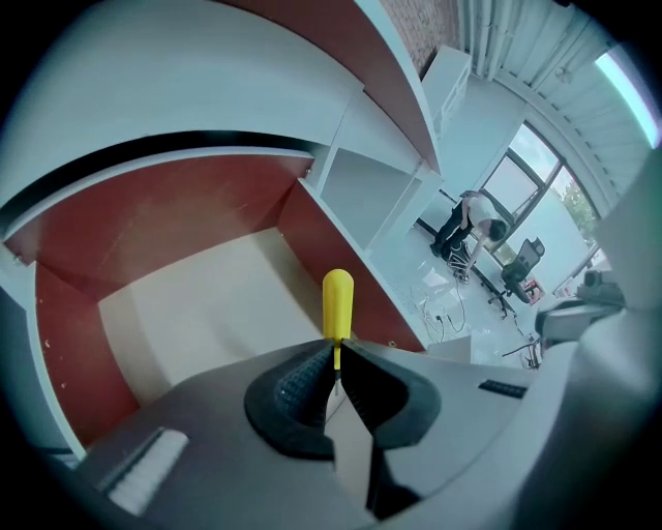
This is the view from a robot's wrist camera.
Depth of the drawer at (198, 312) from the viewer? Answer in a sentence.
Measured from the camera, the drawer at (198, 312) is 139 millimetres away.

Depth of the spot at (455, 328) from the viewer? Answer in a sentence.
Measured from the camera, the spot at (455, 328) is 1055 millimetres away.

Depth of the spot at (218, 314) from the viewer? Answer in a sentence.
Measured from the camera, the spot at (218, 314) is 152 millimetres away.

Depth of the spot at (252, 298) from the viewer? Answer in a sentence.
Measured from the camera, the spot at (252, 298) is 182 millimetres away.

